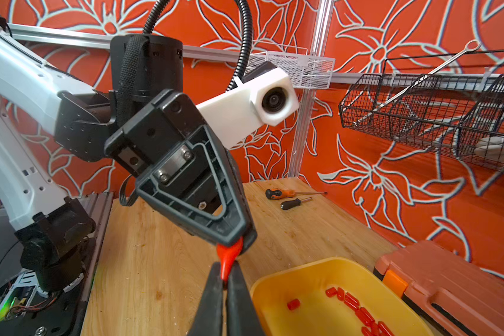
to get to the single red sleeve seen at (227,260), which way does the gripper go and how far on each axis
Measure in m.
0.000 metres left, then 0.007 metres up, then 0.001 metres forward
